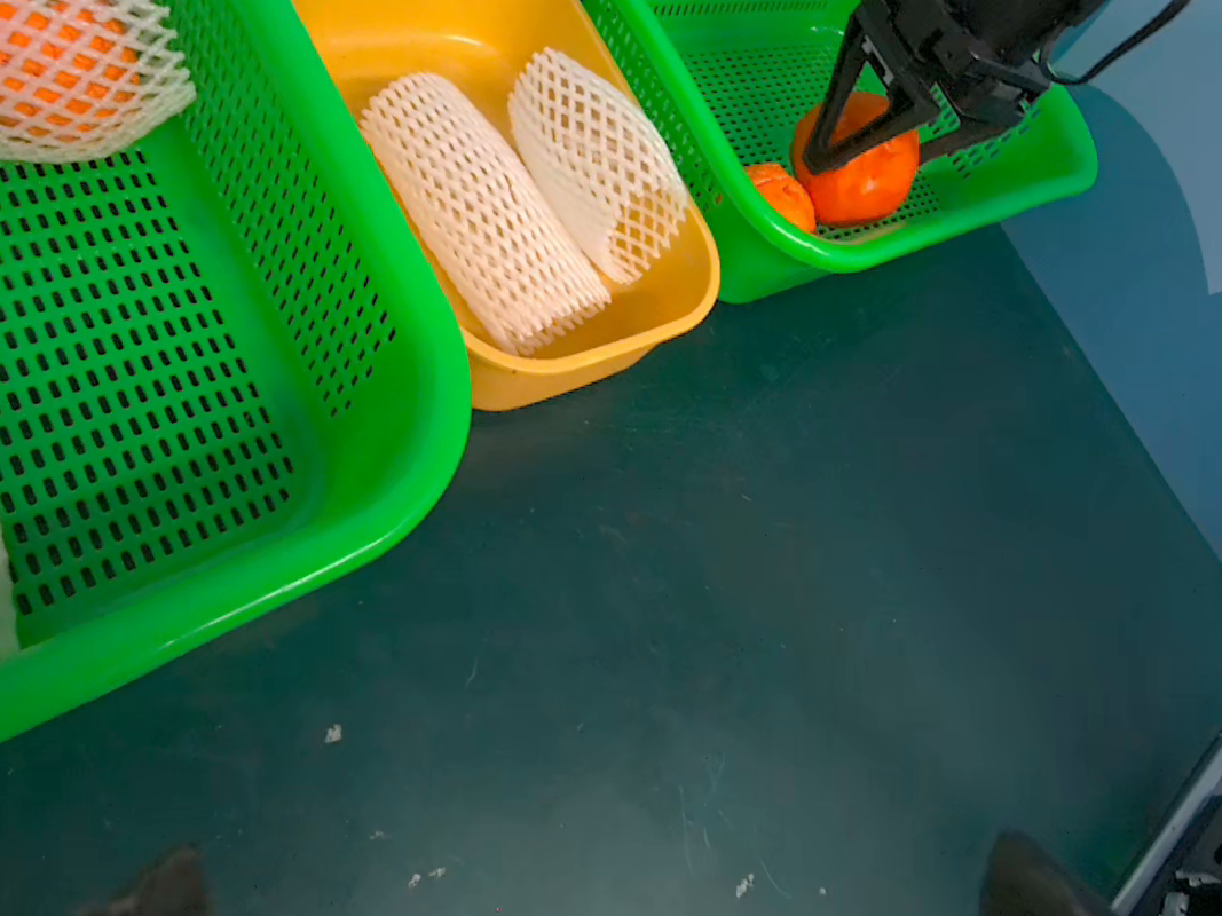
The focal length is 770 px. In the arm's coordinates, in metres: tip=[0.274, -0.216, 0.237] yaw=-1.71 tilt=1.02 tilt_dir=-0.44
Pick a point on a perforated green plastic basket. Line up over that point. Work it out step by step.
Perforated green plastic basket: pixel (172, 323)
Going straight down, the gripper lands at: (336, 832)
Offset right in the picture ≈ -0.092 m
Offset up in the picture ≈ 0.173 m
Picture right, in the arm's axes = (cos(yaw), sin(yaw)) = (cos(-1.71), sin(-1.71)) = (-0.139, -0.990)
Picture up, in the arm's axes = (-sin(yaw), cos(yaw)) = (0.990, -0.139)
Move = offset right · picture right + offset up · picture up = -0.092 · (-0.139, -0.990) + 0.173 · (0.990, -0.139) = (0.184, 0.067) m
New position = tip + move = (0.274, -0.216) + (0.184, 0.067) = (0.458, -0.149) m
Distance to move = √(0.184² + 0.067²) = 0.196 m
Lined up already (within 0.02 m)? 0.196 ≥ 0.02, so no
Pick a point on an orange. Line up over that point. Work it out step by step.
Orange: pixel (859, 195)
Going straight down, the gripper lands at: (336, 832)
Offset right in the picture ≈ 0.237 m
Offset up in the picture ≈ 0.301 m
Picture right, in the arm's axes = (cos(yaw), sin(yaw)) = (cos(-1.71), sin(-1.71)) = (-0.139, -0.990)
Picture up, in the arm's axes = (-sin(yaw), cos(yaw)) = (0.990, -0.139)
Move = offset right · picture right + offset up · picture up = 0.237 · (-0.139, -0.990) + 0.301 · (0.990, -0.139) = (0.265, -0.276) m
New position = tip + move = (0.274, -0.216) + (0.265, -0.276) = (0.539, -0.492) m
Distance to move = √(0.265² + (-0.276)²) = 0.383 m
Lined up already (within 0.02 m)? 0.383 ≥ 0.02, so no
